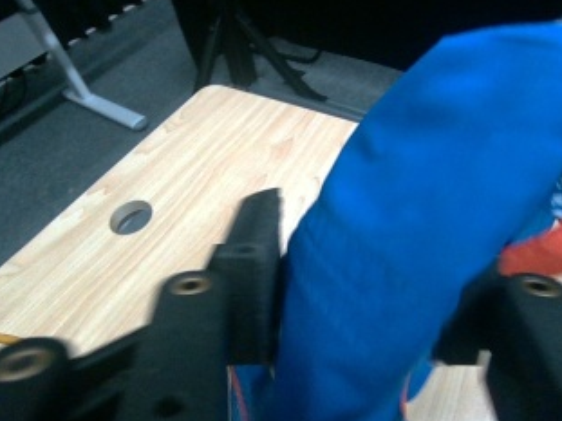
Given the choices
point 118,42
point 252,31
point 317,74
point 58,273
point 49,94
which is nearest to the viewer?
point 58,273

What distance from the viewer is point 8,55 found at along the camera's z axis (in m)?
1.476

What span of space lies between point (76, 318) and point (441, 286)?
0.400m

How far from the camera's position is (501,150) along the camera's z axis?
69mm

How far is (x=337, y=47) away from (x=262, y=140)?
109.1 cm

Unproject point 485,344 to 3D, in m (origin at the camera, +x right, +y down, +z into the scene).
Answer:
(0.041, 0.027, 0.076)

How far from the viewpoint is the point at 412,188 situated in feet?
0.254

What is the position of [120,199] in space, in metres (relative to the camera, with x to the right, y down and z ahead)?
(-0.192, -0.013, 0.482)

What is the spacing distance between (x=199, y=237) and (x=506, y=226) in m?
0.384

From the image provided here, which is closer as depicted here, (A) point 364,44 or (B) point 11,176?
(A) point 364,44

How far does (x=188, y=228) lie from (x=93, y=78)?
1753 mm

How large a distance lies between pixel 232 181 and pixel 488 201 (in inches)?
16.43

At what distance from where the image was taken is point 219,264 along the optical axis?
0.259 ft

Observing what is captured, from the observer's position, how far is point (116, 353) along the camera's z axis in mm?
70

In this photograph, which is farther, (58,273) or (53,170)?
(53,170)

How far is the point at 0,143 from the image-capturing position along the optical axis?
1642 millimetres

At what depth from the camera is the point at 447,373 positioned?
0.304 metres

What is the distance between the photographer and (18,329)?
393 millimetres

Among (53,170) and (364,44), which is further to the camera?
(53,170)

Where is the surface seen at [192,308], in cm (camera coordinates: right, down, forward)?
(-1.5, 1.6, 6.7)

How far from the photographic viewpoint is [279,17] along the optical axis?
152.1cm

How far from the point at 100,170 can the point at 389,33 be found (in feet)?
3.637

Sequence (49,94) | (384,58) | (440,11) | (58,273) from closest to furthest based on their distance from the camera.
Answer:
(58,273), (440,11), (384,58), (49,94)
